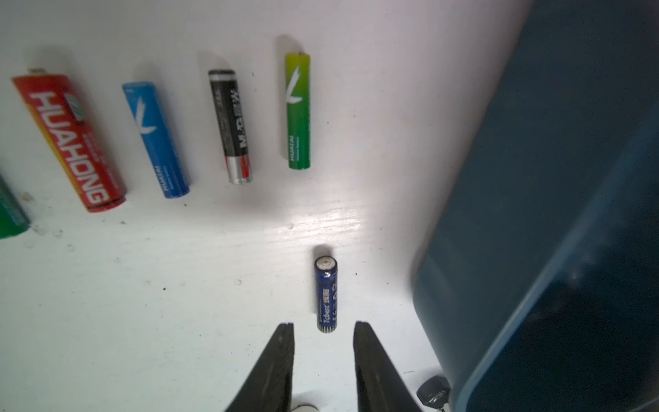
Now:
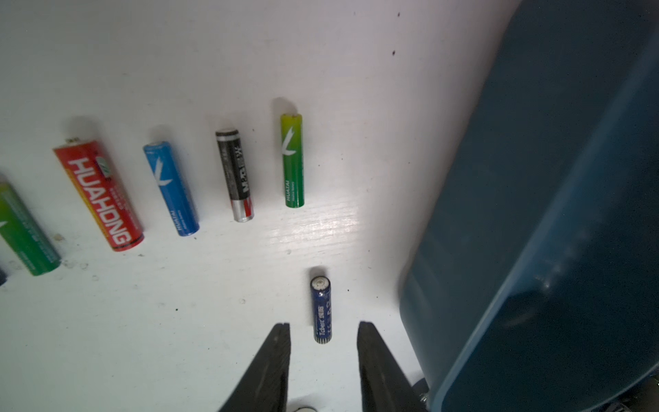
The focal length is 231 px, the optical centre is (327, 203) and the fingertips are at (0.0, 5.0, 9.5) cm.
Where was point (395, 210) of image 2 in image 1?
[412, 182]
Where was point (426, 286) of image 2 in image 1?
[447, 269]
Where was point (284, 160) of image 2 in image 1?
[288, 111]
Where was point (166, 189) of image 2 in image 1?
[150, 139]
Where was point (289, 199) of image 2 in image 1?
[293, 159]
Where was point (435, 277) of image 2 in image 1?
[459, 256]
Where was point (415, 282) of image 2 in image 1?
[433, 264]
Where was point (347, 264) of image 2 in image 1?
[356, 244]
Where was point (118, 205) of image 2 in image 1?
[92, 156]
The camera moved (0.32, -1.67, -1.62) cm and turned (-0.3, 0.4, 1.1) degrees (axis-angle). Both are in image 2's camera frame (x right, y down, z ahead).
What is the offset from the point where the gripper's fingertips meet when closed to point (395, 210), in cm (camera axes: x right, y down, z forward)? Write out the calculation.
In image 1: (412, 182)
Lens distortion: small
With the camera's turn undone = (412, 182) rotated by (0.3, -0.4, -1.1) degrees = (410, 179)
Parallax in y = 179 - 210 = -31 px
Pixels from centre = 179 - 203 = -24 px
Depth = (focal length × move down - pixels from centre × move ahead) / parallax = (231 × (-1.67) - (-24) × (-1.62)) / (-31) = (-385.77 - 38.88) / (-31) = -424.65 / (-31) = 13.7 cm
Right of the camera = (x - centre x) × depth / focal length = (395 - 327) × 13.7 / 231 = 4.0 cm
Down from the camera = (y - centre y) × depth / focal length = (210 - 203) × 13.7 / 231 = 0.4 cm
Offset = (right, down, depth) - fingertips = (4.0, 0.4, 13.7) - (0.0, 5.0, 9.5) = (4.0, -4.6, 4.2) cm
If I closed now, would that point be between the fingertips? no
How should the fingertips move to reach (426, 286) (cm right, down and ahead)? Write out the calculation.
In image 1: (447, 269)
Lens distortion: small
With the camera's turn undone = (447, 269) rotated by (0.3, -0.4, -1.1) degrees = (446, 265)
Parallax in y = 265 - 286 = -21 px
Pixels from centre = 265 - 203 = 62 px
Depth = (focal length × move down - pixels from centre × move ahead) / parallax = (231 × (-1.67) - 62 × (-1.62)) / (-21) = (-385.77 - (-100.44)) / (-21) = -285.33 / (-21) = 13.6 cm
Right of the camera ≈ 5.9 cm
Down from the camera ≈ 4.6 cm
Offset = (right, down, depth) - fingertips = (5.9, 4.6, 13.6) - (0.0, 5.0, 9.5) = (5.9, -0.4, 4.1) cm
If I closed now, would that point be between the fingertips? no
